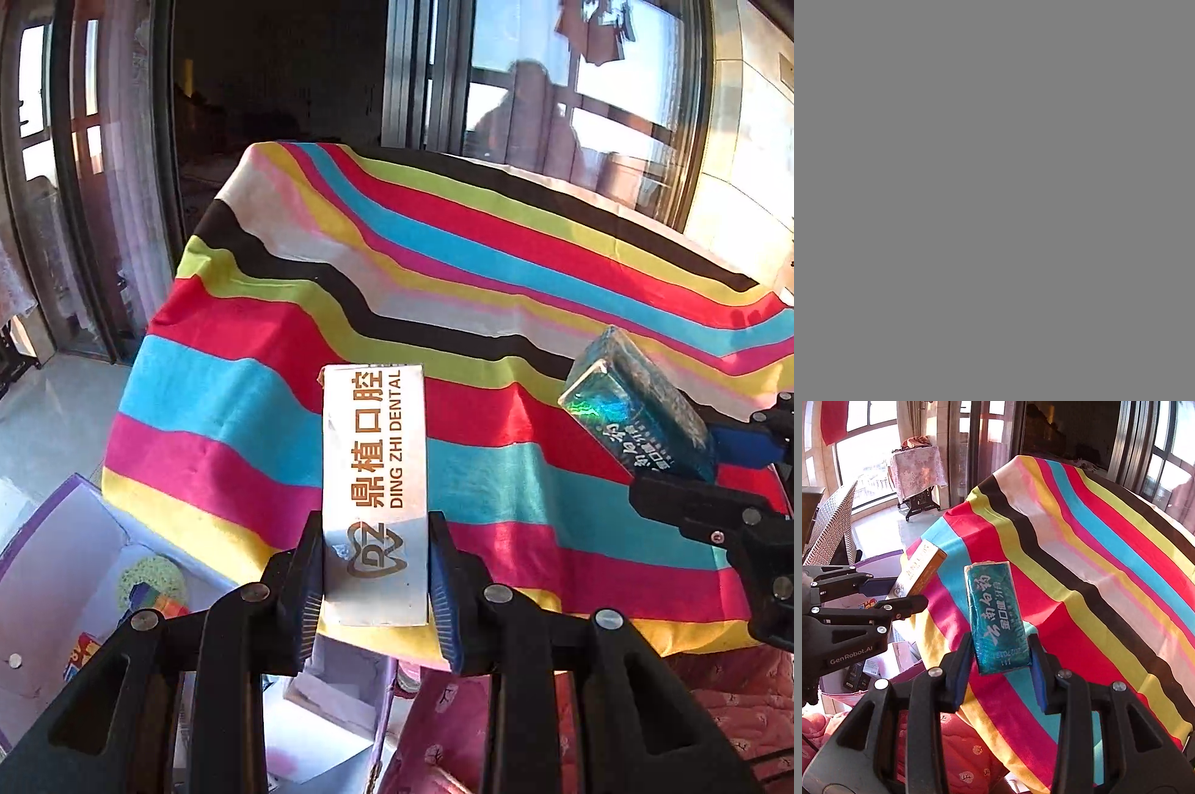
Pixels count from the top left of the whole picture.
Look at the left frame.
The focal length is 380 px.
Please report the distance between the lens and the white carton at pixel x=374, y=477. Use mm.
111 mm
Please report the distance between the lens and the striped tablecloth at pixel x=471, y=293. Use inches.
17.1 in
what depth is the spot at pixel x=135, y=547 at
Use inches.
11.0 in
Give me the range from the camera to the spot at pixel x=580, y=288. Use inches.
18.8 in
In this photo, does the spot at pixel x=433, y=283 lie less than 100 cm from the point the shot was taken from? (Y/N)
Y
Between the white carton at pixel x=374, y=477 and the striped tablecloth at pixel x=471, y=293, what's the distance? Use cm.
36.8 cm
